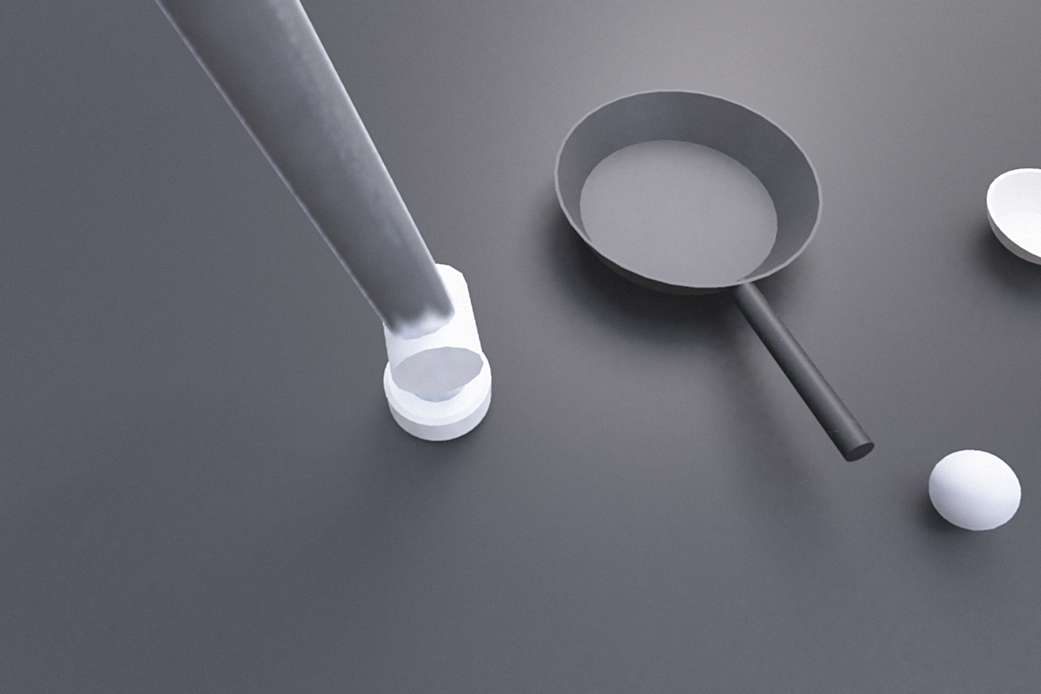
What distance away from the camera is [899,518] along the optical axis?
559 millimetres

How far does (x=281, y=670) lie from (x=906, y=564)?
443 millimetres

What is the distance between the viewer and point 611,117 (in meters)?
0.729

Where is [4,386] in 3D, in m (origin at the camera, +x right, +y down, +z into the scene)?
(-0.412, 0.032, 0.598)

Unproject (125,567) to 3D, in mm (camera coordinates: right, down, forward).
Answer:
(-278, 155, 527)

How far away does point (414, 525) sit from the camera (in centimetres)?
54.8

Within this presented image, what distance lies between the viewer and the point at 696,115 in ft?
2.436

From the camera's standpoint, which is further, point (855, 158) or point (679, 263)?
point (855, 158)

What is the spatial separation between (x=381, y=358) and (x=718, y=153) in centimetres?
39.4

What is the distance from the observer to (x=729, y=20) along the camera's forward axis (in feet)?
2.842

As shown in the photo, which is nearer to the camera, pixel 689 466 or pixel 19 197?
pixel 689 466

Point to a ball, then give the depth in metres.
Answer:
(974, 490), 0.518 metres

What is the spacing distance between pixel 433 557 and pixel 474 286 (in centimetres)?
24.0

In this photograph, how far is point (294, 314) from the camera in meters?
0.641

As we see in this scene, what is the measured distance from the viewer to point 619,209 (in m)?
0.706

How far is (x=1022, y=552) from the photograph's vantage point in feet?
1.798

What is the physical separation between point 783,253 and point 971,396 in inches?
7.48

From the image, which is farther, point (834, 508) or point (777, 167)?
point (777, 167)
